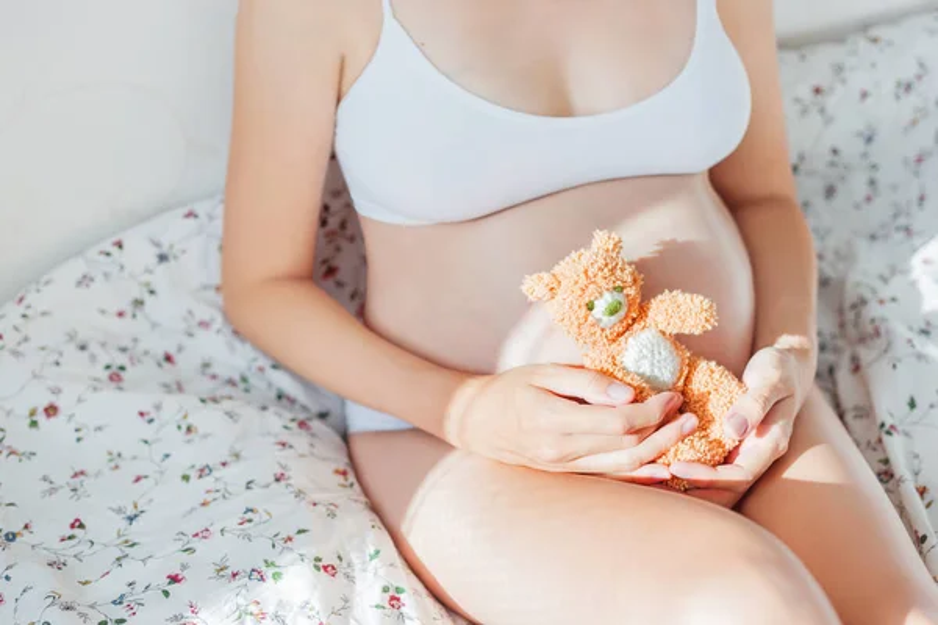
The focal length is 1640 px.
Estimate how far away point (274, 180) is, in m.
1.143
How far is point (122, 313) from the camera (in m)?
1.309
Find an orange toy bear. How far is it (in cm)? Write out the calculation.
Pixel: (641, 341)
Edges: (566, 260), (735, 444)
Size in pixels = √((735 - 566)² + (444 - 260)²) = 250 px
Real size ≈ 16.0 cm
Depth = focal length × real size / size in pixels = 1640 × 16.0 / 250 = 105.0 cm
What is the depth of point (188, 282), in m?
1.340
